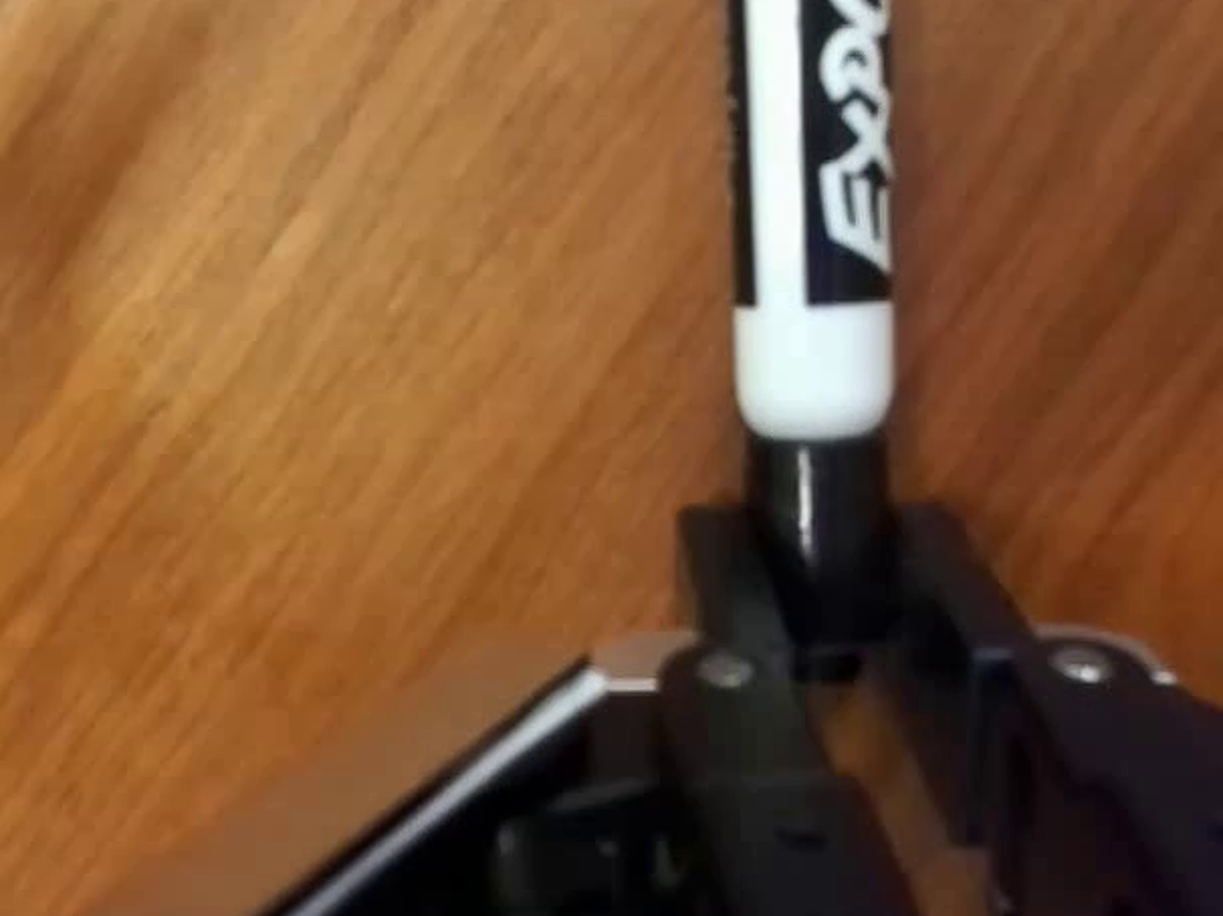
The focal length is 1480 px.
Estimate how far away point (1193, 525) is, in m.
0.164
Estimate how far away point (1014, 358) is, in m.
0.164
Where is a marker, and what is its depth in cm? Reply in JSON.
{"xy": [826, 233], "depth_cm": 14.8}
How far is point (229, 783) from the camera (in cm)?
18.6
